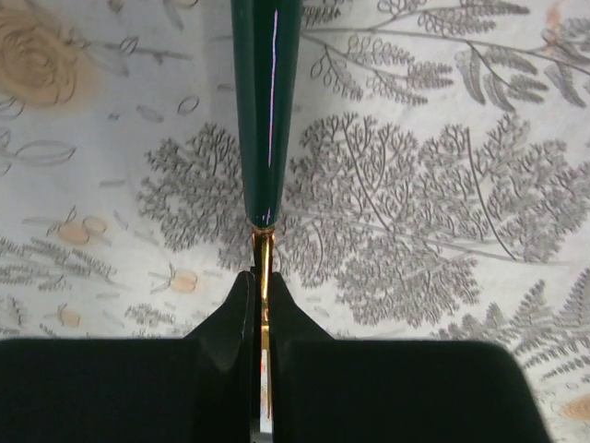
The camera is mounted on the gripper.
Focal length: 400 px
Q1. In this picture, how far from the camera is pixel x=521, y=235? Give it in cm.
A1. 14.9 centimetres

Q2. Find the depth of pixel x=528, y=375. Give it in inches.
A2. 8.6 inches

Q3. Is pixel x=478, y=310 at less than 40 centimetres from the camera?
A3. Yes

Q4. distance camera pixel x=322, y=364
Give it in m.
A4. 0.033 metres

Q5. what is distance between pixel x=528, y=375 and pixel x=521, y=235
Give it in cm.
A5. 11.3 centimetres

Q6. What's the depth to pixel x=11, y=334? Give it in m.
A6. 0.196 metres

